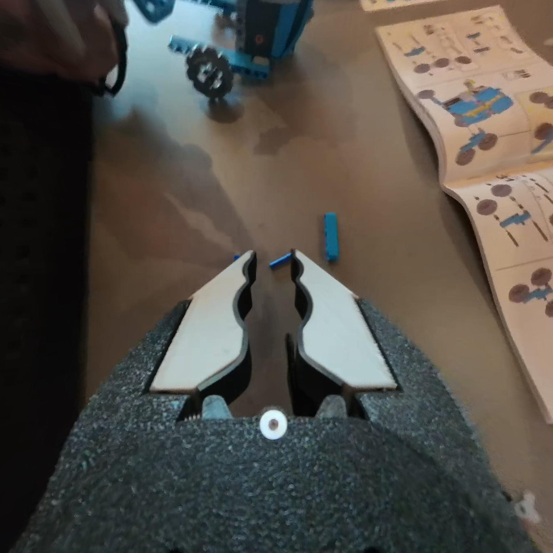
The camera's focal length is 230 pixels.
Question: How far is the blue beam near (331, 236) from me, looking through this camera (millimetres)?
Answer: 181

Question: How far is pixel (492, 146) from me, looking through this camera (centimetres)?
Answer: 18.8

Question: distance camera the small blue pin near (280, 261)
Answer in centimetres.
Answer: 17.9

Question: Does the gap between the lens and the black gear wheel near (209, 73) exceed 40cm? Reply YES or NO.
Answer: NO

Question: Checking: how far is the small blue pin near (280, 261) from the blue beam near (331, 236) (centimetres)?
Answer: 4.5

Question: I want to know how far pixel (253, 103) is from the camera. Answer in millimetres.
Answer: 219

